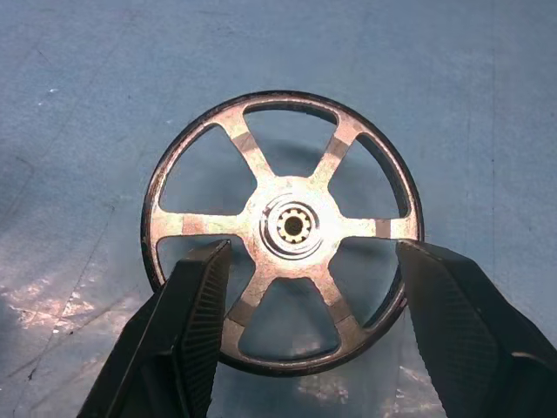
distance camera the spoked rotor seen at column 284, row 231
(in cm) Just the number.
10.1

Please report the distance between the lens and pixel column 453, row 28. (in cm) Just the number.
19.3

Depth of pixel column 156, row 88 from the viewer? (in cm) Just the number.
16.1

